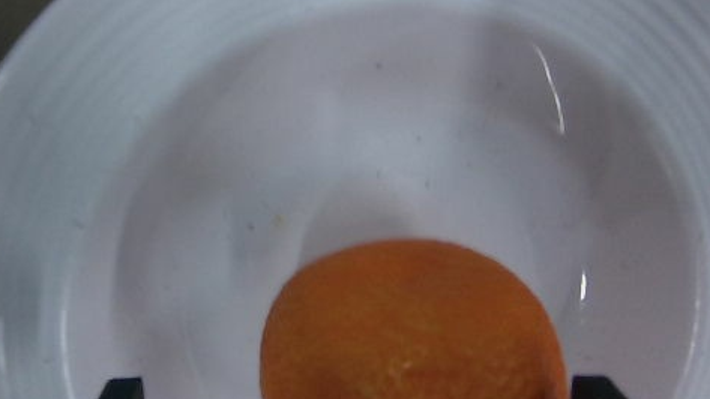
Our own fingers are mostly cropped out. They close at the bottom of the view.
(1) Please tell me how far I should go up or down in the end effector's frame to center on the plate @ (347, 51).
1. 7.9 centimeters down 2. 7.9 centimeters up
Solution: 2
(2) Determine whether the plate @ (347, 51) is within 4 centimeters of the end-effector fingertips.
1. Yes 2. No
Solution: 2
